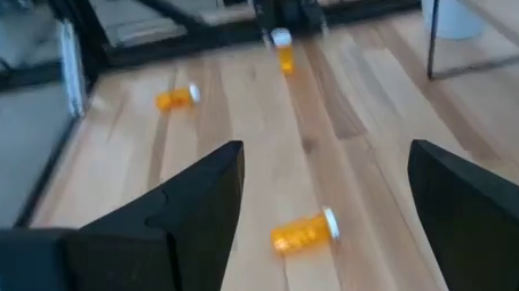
To get the tool pointing straight at the orange medicine bottle @ (305,233), which way do I go and by how much? No need to be exact.
Answer:
0.00 m left, 0.19 m down
Tell me which way, left or right, the TCP should go for the white cap @ (333,227).
Answer:
right
In the camera on the hand, the white cap @ (333,227) is how much up or down from the gripper center line? No need to be exact.
Answer:
0.18 m down
